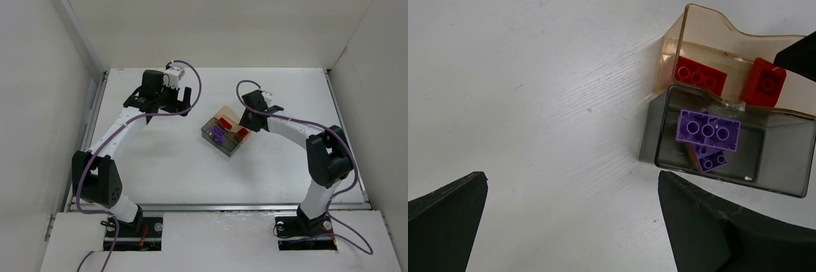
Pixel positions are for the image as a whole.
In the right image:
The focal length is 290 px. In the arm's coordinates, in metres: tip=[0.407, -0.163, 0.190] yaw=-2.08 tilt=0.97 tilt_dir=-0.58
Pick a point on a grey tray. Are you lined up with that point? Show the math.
Grey tray: pixel (779, 148)
Where the gripper would land if lowered vertically: (561, 173)
Error right in the picture ≈ 0.262 m
Error up in the picture ≈ 0.026 m
Picture right, in the arm's axes = (cos(yaw), sin(yaw)) = (cos(-2.08), sin(-2.08)) = (-0.487, -0.873)
Picture up, in the arm's axes = (-sin(yaw), cos(yaw)) = (0.873, -0.487)
Move = error right × picture right + error up × picture up = 0.262 × (-0.487, -0.873) + 0.026 × (0.873, -0.487) = (-0.105, -0.241) m
Goal = tip + move = (0.407, -0.163) + (-0.105, -0.241) = (0.302, -0.404) m
Length of the move = √((-0.105)² + (-0.241)²) = 0.263 m
Lined up (within 0.02 m)? 0.263 ≥ 0.02, so no
